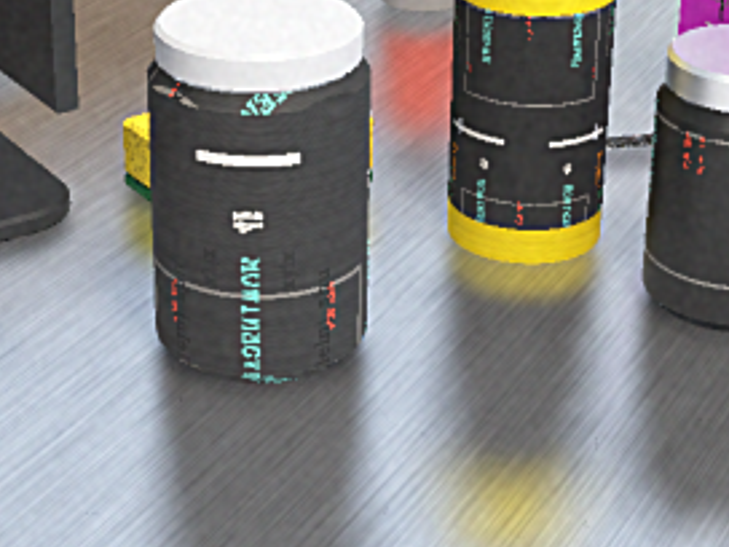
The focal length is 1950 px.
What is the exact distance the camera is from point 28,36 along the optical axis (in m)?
0.61

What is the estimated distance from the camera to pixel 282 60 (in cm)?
65.6

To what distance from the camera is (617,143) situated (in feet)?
2.96

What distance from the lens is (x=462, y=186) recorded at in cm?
80.5

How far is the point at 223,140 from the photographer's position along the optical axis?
0.67 meters

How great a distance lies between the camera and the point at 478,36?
76.9 centimetres

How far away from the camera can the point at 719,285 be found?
742mm
